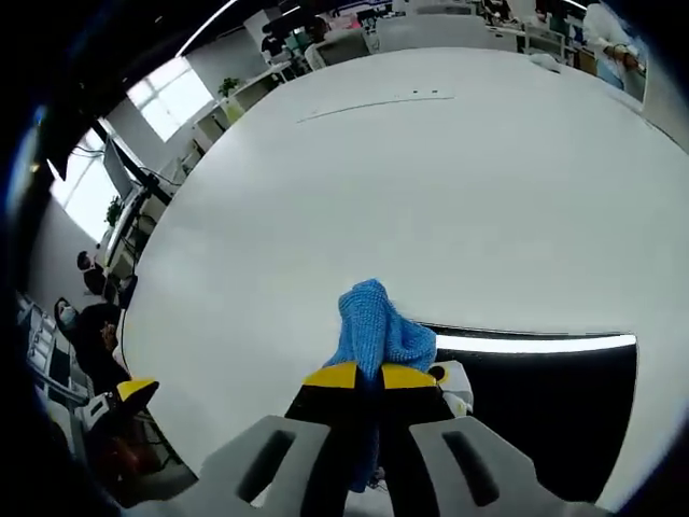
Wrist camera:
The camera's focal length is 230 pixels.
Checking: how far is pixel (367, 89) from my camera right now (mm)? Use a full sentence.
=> The camera is separated from pixel (367, 89) by 391 millimeters.
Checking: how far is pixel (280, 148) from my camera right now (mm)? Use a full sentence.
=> The camera is separated from pixel (280, 148) by 354 millimeters.
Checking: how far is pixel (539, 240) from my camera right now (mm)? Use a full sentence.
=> The camera is separated from pixel (539, 240) by 136 millimeters.
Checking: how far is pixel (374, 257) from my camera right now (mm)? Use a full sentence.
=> The camera is separated from pixel (374, 257) by 178 millimeters.
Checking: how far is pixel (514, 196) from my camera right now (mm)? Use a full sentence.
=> The camera is separated from pixel (514, 196) by 162 millimeters.
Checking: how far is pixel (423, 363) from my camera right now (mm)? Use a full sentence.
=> The camera is separated from pixel (423, 363) by 108 millimeters.
